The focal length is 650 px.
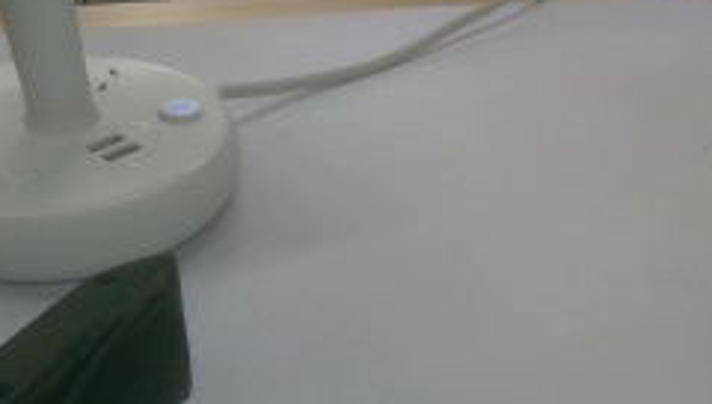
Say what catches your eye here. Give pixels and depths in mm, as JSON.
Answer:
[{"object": "white dome-headed desk lamp", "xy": [43, 138], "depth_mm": 225}]

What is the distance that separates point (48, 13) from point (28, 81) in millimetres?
24

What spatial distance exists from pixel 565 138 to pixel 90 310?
0.290 metres

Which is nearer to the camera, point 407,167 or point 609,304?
point 609,304

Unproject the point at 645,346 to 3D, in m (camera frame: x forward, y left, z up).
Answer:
(0.208, -0.098, -0.049)

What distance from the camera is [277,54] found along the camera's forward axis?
0.371 meters

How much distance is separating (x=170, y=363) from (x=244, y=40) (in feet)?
1.068

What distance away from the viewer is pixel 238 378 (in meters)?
0.185

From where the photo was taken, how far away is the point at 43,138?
0.738 ft

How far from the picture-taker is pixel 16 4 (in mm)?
204

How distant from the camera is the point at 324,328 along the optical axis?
0.669 feet

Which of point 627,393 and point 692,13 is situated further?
point 692,13

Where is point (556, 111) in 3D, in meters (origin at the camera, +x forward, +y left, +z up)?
(0.348, -0.110, 0.049)

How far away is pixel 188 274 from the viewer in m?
0.220

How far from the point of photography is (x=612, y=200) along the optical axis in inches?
11.00

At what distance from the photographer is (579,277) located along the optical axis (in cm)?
23.4

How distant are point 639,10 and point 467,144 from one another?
0.296 m

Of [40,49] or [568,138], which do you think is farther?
[568,138]
